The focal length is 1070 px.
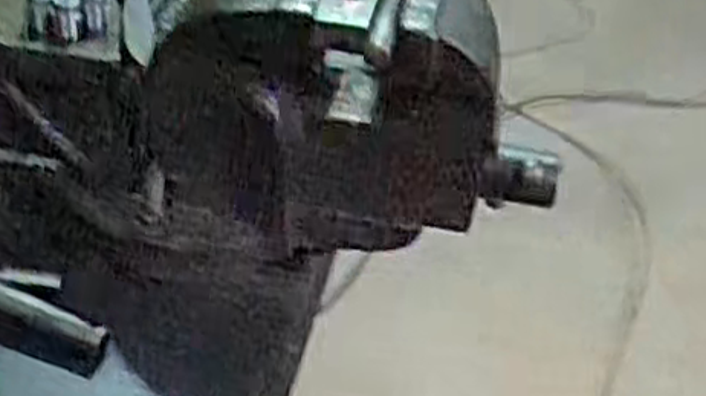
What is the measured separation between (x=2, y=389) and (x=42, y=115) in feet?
0.466

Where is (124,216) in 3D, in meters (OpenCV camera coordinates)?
(-0.120, 0.010, 0.556)

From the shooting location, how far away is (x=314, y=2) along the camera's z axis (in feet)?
1.616

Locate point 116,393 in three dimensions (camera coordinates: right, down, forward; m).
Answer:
(-0.109, 0.091, 0.490)

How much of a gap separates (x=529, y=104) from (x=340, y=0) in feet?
4.462

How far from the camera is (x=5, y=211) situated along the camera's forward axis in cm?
58.3

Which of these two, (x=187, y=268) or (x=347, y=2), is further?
(x=187, y=268)

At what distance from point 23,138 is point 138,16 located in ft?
0.299

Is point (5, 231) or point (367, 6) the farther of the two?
point (5, 231)

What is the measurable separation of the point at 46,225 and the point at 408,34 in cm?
23.2

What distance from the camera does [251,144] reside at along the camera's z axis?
21.34 inches

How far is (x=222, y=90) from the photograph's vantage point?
0.523m

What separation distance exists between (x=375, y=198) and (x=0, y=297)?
0.651 feet

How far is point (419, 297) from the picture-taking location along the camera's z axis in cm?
150.7

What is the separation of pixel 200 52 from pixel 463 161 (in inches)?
5.85

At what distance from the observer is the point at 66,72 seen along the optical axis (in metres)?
0.520

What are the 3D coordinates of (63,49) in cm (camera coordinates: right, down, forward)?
(-14.2, -7.3, 51.5)

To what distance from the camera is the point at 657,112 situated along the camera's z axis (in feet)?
6.124

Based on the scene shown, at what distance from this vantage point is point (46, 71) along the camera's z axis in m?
0.522

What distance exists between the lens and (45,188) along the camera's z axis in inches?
22.26
